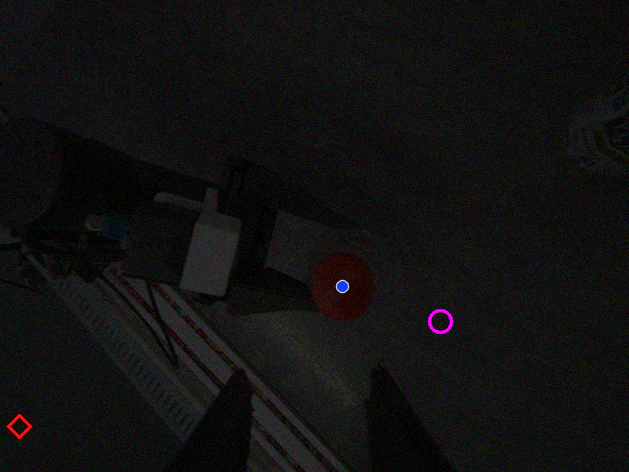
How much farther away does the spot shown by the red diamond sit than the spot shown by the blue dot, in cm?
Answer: 31.5
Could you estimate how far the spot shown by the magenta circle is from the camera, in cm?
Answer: 37.2
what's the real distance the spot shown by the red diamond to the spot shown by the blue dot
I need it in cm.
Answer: 60.0
